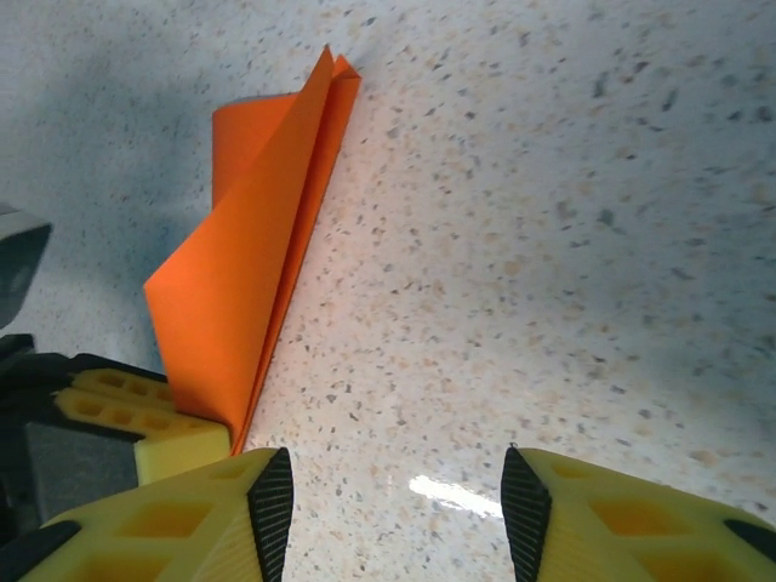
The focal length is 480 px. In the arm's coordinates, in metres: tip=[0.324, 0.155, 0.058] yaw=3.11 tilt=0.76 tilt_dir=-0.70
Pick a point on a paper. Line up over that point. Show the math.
Paper: pixel (261, 255)
Spot straight below the gripper: (504, 415)
Gap right in the image ≈ -0.077 m
Gap up in the image ≈ 0.048 m
Image right, in the arm's axes = (cos(yaw), sin(yaw)) = (cos(3.11), sin(3.11)) = (-1.000, 0.032)
Image up, in the arm's axes = (-sin(yaw), cos(yaw)) = (-0.032, -1.000)
Move = gap right * image right + gap up * image up = -0.077 * (-1.000, 0.032) + 0.048 * (-0.032, -1.000) = (0.075, -0.050) m
New position = tip + move = (0.324, 0.155) + (0.075, -0.050) = (0.399, 0.105) m
Length of the move = sqrt(0.075^2 + (-0.050)^2) = 0.090 m
Lined up before moving (within 0.02 m)? 0.090 >= 0.02, so no
